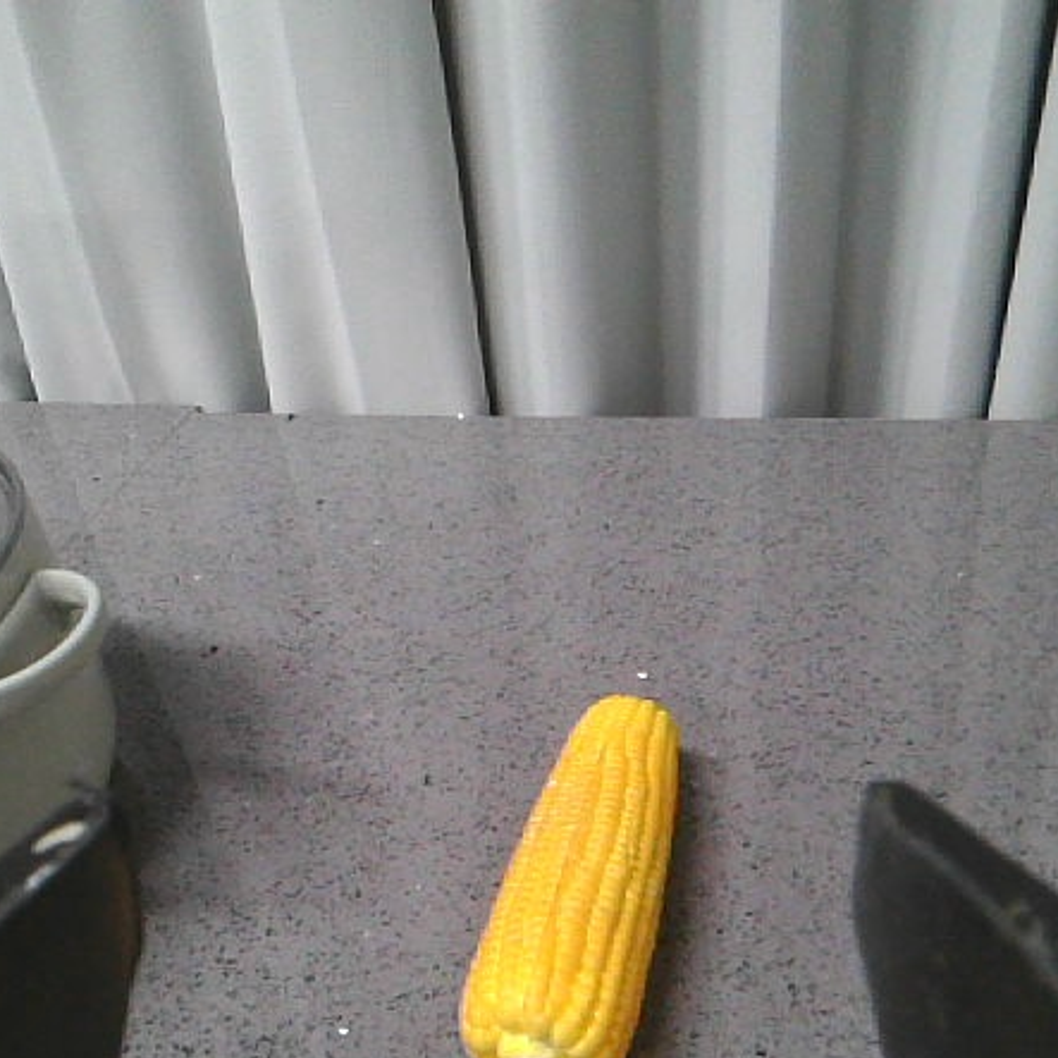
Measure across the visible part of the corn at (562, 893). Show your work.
Real size ≈ 5.0 cm
Edges: (506, 875), (658, 926)
Size in the image = sqrt((658 - 506)^2 + (926 - 875)^2) = 160 px
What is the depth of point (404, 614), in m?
0.57
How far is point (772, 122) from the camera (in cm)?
61.5
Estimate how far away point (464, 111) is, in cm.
66.0
